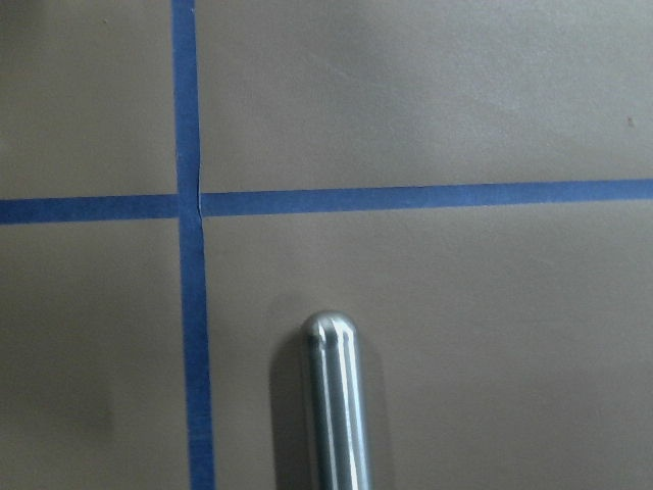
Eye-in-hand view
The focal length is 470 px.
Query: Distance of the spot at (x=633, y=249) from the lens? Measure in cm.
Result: 22.1 cm
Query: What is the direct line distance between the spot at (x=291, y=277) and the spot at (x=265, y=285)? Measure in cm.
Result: 1.1 cm
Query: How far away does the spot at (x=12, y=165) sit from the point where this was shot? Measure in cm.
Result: 18.8 cm
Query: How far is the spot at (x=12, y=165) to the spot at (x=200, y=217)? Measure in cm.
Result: 7.6 cm
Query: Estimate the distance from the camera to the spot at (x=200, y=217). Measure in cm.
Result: 19.6 cm
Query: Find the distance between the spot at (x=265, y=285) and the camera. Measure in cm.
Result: 19.7 cm
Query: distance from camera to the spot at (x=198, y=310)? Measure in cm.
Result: 19.3 cm
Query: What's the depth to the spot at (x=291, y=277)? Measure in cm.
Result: 19.9 cm
